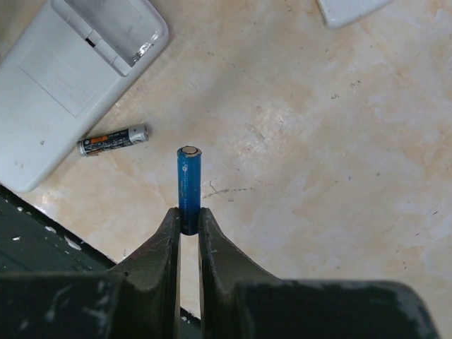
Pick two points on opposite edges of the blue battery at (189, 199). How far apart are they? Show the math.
Actual size ≈ 3.7 cm
Opposite edges: (189, 146), (189, 234)
Size in pixels = 234 − 146 = 88 px
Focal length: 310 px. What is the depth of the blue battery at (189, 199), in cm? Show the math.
Distance = focal length × actual size ÷ size in pixels = 310 × 3.7 ÷ 88 = 13.0 cm
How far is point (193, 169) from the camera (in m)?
0.13
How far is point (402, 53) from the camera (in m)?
0.17
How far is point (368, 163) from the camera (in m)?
0.19
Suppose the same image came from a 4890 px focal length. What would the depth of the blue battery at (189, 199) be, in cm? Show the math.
Distance = focal length × actual size ÷ size in pixels = 4890 × 3.7 ÷ 88 = 205.6 cm
